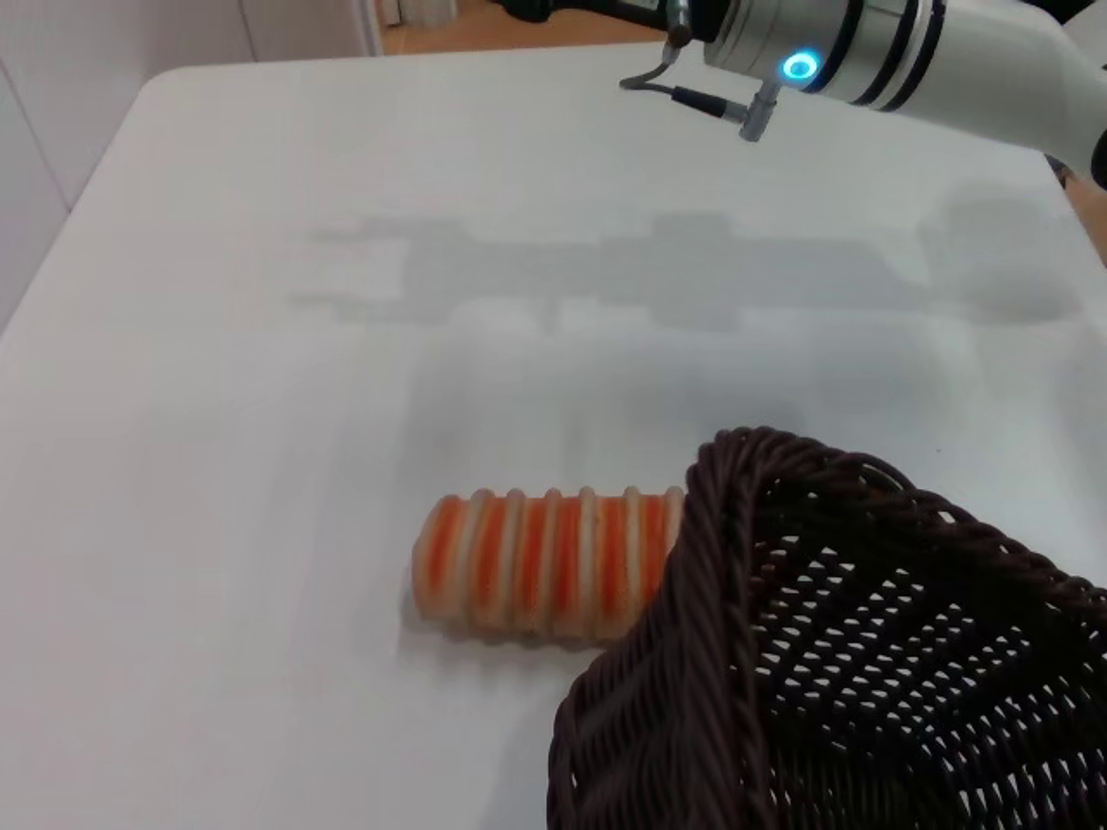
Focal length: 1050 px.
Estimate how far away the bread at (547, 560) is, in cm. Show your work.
Actual size ≈ 6.6 cm
Edges: (547, 493), (547, 642)
Size in the image = 642 − 493 = 149 px
Distance from the camera = focal length × actual size / size in the image = 1050 × 6.6 / 149 = 46.5 cm
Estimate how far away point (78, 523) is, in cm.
53.7
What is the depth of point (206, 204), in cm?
73.1
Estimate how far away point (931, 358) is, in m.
0.578
